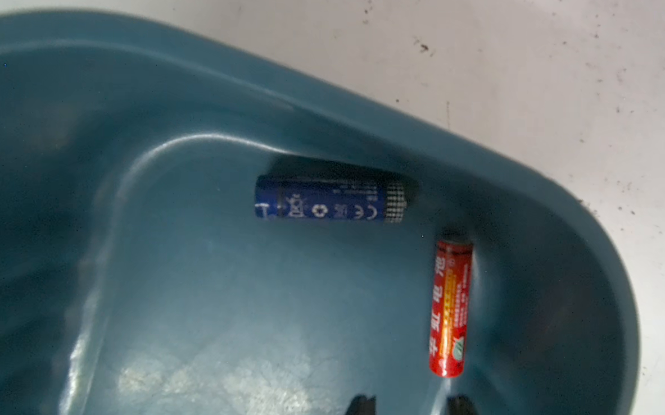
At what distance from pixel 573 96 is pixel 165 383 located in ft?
0.591

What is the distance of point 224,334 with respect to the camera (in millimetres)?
143

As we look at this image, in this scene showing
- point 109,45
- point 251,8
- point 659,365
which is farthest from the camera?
point 659,365

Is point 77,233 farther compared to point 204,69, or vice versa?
point 77,233

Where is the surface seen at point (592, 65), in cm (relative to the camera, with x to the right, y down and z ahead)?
(10.2, -5.2, 13.2)

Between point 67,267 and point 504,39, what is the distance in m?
0.163

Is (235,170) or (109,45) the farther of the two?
(235,170)

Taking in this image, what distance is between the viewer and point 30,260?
128 mm

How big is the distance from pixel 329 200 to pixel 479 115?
0.210ft

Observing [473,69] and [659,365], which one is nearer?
[473,69]

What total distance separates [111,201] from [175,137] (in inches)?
1.09

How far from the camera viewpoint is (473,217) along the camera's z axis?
5.25 inches

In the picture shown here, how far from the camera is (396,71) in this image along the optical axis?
13.2cm

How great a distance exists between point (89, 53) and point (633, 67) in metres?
0.174

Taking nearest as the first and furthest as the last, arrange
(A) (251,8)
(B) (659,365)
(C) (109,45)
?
(C) (109,45)
(A) (251,8)
(B) (659,365)

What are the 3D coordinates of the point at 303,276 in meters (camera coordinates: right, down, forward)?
(-0.009, 0.023, 0.140)

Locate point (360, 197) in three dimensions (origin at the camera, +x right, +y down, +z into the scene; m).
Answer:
(0.010, -0.003, 0.126)

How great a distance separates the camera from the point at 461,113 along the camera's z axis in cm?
13.5

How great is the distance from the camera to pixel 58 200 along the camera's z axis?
0.129 meters

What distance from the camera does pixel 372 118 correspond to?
0.241 ft

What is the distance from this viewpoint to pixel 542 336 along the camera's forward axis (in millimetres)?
107

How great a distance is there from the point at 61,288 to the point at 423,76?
0.134 metres

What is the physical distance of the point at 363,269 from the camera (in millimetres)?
140
